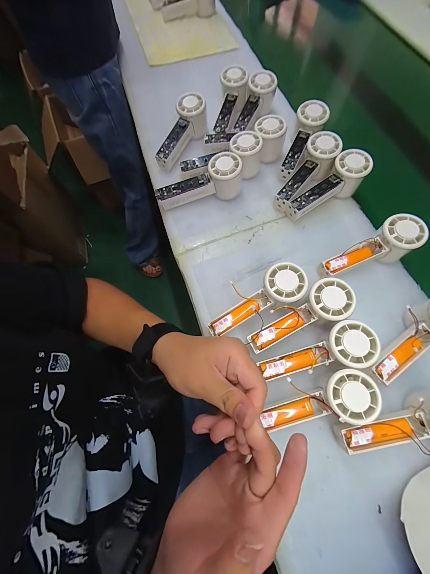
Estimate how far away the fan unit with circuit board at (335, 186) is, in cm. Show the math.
Endpoints: (294, 220), (366, 152)
True size: about 17.6 cm
Size in pixels = sqrt((366 - 294)^2 + (220 - 152)^2) = 99 px
Focal length: about 230 px
Distance = focal length * true size / size in pixels = 230 * 17.6 / 99 = 40.9 cm
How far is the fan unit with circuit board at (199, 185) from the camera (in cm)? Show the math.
Endpoints: (155, 190), (241, 177)
True size: about 15.6 cm
Size in pixels = sqrt((241 - 155)^2 + (190 - 177)^2) = 87 px
Distance = focal length * true size / size in pixels = 230 * 15.6 / 87 = 41.2 cm
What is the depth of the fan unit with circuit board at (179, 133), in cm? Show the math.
Endpoints: (198, 93), (167, 171)
True size: about 16.8 cm
Size in pixels = sqrt((198 - 167)^2 + (171 - 93)^2) = 84 px
Distance = focal length * true size / size in pixels = 230 * 16.8 / 84 = 46.0 cm
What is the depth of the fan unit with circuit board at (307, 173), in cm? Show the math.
Endpoints: (339, 136), (291, 219)
True size: about 17.4 cm
Size in pixels = sqrt((339 - 291)^2 + (219 - 136)^2) = 96 px
Distance = focal length * true size / size in pixels = 230 * 17.4 / 96 = 41.7 cm
